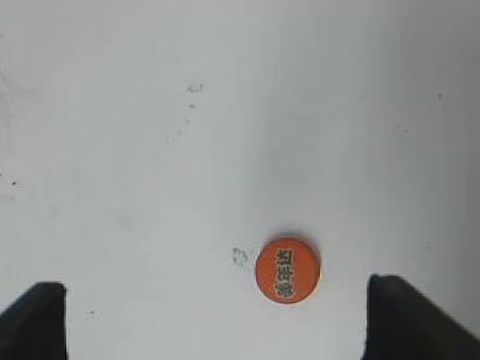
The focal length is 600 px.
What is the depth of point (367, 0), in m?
0.271
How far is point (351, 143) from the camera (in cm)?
27.4
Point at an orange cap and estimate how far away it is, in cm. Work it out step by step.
Position in the image: (287, 265)
Edges: (288, 237), (288, 303)
Span in the image = 303 − 237 = 66 px
Real span ≈ 3.0 cm
Distance from the camera = focal length × real span / span in the image = 600 × 3.0 / 66 = 27.3 cm
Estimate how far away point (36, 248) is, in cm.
30.9
